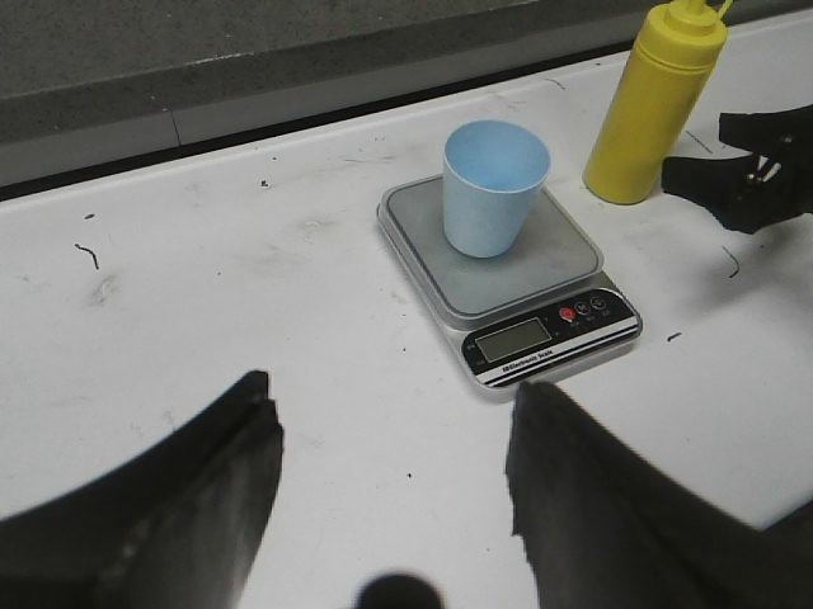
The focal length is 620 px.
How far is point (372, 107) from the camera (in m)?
0.65
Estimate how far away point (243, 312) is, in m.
0.48
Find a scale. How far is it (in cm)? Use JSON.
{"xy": [535, 311], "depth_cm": 47.2}
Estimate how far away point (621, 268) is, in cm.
53.7
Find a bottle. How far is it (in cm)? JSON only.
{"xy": [681, 37], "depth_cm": 46.2}
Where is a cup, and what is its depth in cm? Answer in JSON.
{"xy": [496, 161], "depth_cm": 47.0}
